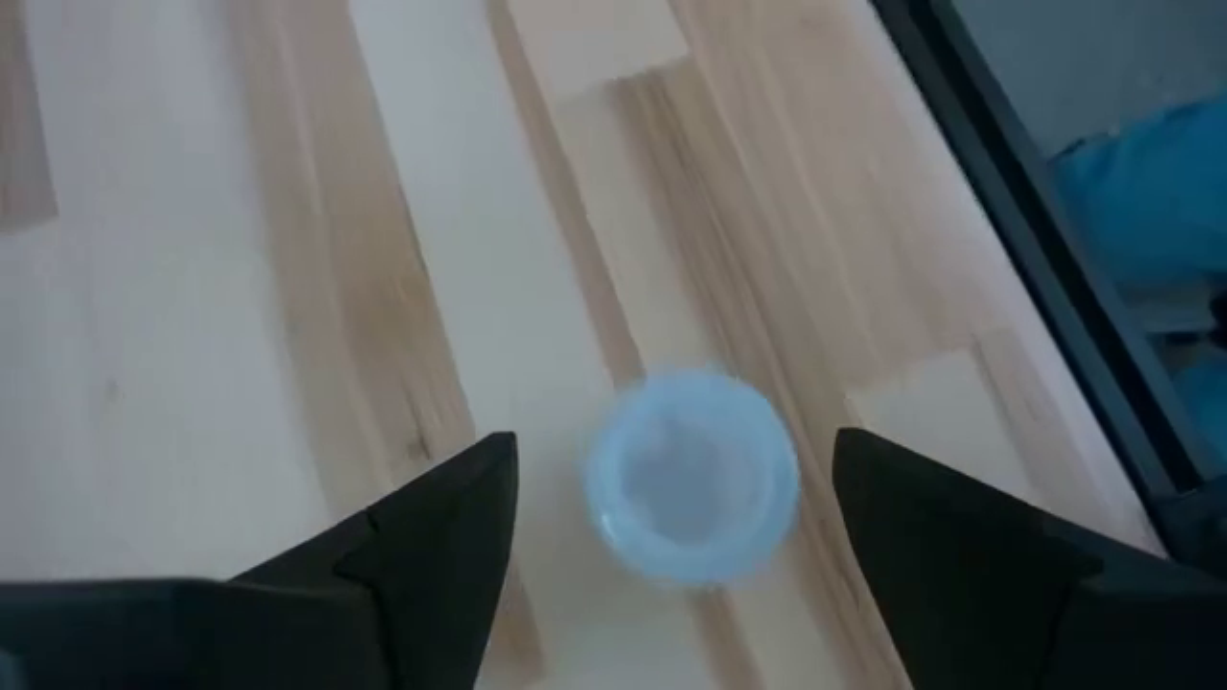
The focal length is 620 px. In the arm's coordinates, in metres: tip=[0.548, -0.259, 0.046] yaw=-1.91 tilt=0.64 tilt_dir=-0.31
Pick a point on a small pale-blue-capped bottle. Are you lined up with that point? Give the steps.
Small pale-blue-capped bottle: pixel (693, 478)
Going straight down, the gripper lands at: (667, 478)
Error right in the image ≈ 0.006 m
Error up in the image ≈ 0.001 m
Image right, in the arm's axes = (cos(yaw), sin(yaw)) = (cos(-1.91), sin(-1.91)) = (-0.333, -0.943)
Image up, in the arm's axes = (-sin(yaw), cos(yaw)) = (0.943, -0.333)
Move = error right × image right + error up × image up = 0.006 × (-0.333, -0.943) + 0.001 × (0.943, -0.333) = (-0.001, -0.006) m
Goal = tip + move = (0.548, -0.259) + (-0.001, -0.006) = (0.547, -0.265) m
Length of the move = √((-0.001)² + (-0.006)²) = 0.006 m
Lined up (within 0.02 m)? 0.006 < 0.02, so yes
